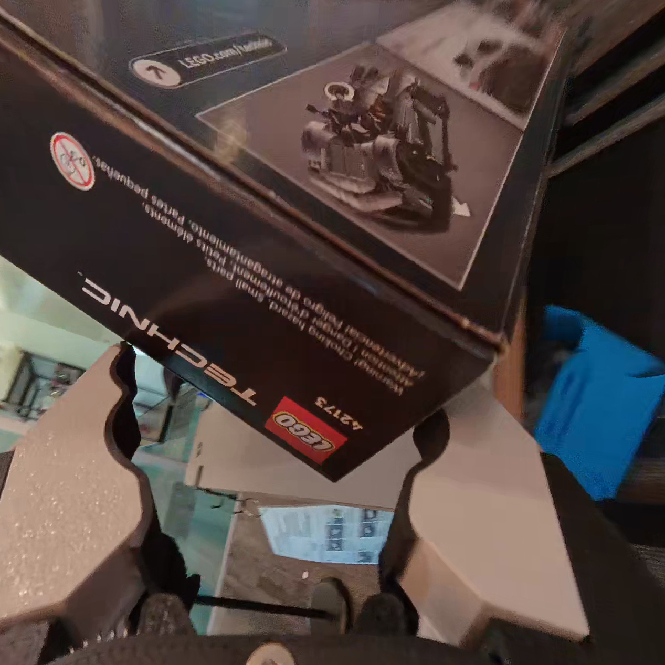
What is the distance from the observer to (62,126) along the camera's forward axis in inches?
3.09

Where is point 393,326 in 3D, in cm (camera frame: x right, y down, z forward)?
(1.0, 0.0, 7.8)

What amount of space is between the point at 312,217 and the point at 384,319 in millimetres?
22

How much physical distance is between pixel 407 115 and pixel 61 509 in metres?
0.119

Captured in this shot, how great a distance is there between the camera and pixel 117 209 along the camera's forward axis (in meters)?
0.085

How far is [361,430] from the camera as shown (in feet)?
0.317

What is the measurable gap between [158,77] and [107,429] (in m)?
0.070

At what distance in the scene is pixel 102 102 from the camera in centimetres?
7.4

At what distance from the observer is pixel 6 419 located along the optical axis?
1805 millimetres

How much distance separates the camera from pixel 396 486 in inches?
13.22

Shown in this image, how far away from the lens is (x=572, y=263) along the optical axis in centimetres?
120.6

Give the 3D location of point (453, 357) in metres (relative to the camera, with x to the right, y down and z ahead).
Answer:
(0.021, 0.005, 0.077)

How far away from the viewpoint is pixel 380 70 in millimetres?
129

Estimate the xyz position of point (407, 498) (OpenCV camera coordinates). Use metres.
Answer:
(0.013, 0.030, 0.075)

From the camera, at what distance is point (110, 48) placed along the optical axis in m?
0.083
